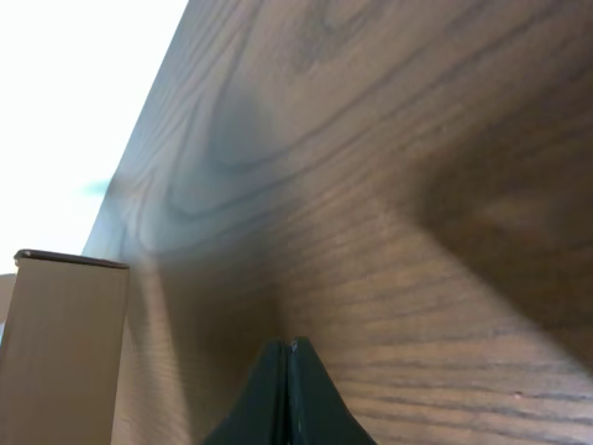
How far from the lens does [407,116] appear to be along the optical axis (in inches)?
4.74

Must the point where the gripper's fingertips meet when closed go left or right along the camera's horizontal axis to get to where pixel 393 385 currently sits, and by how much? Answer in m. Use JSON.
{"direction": "right", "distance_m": 0.035}

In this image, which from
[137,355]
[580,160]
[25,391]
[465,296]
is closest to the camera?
[580,160]

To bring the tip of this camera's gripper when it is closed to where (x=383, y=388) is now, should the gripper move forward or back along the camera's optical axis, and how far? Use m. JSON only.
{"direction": "forward", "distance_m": 0.042}

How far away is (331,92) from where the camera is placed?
0.480ft

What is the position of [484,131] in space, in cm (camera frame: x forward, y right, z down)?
(10.1, 4.7, -2.3)

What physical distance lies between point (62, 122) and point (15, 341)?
0.292 m

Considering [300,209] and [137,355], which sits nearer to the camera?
[300,209]

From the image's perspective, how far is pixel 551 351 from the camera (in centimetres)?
9.3

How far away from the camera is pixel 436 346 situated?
4.67 inches

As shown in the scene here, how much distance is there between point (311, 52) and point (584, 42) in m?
0.093

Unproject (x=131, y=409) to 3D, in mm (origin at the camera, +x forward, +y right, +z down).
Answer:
(496, -207, 235)

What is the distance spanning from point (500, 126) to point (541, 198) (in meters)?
0.020

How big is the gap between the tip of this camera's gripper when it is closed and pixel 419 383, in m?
0.053

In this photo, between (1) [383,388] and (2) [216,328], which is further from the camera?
(2) [216,328]

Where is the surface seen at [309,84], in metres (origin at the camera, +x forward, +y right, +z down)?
(0.157, 0.005, -0.054)

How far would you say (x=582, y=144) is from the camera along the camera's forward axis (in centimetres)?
8.5

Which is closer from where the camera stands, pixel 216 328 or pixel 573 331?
pixel 573 331

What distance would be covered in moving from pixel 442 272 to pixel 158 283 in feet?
0.945

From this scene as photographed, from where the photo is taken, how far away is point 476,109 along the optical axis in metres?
0.103

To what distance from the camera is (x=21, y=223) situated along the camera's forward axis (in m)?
0.597

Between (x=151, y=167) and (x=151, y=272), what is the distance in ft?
0.320

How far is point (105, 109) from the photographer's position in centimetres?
35.3

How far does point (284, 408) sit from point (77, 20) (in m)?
0.288

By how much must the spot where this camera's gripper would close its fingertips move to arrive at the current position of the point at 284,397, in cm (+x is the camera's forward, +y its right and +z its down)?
(-2.7, 0.1, -0.5)

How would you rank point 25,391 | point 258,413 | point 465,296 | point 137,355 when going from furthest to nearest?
point 137,355 → point 25,391 → point 465,296 → point 258,413

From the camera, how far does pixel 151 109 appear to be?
328 millimetres
